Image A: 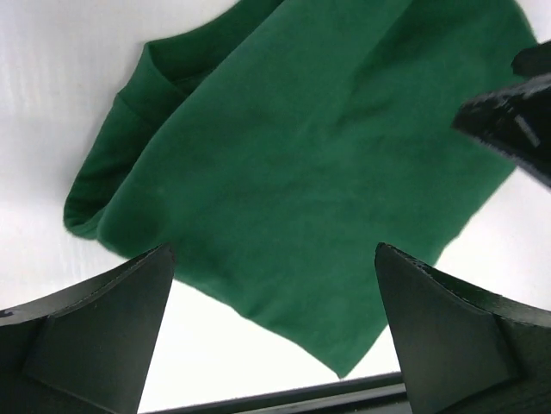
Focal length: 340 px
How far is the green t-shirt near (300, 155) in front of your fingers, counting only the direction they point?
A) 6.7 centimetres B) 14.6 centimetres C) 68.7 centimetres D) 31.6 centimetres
A
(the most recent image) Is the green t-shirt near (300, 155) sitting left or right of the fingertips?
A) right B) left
A
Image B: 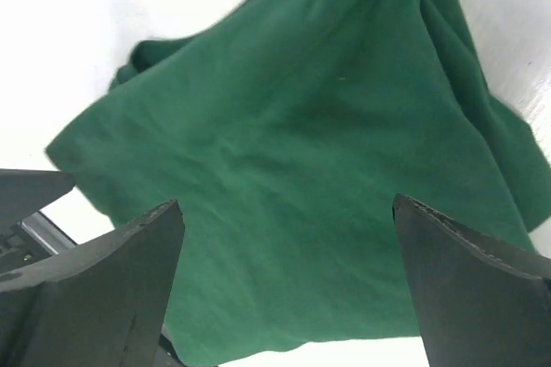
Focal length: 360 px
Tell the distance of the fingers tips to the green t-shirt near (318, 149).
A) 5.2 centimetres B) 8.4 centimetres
A
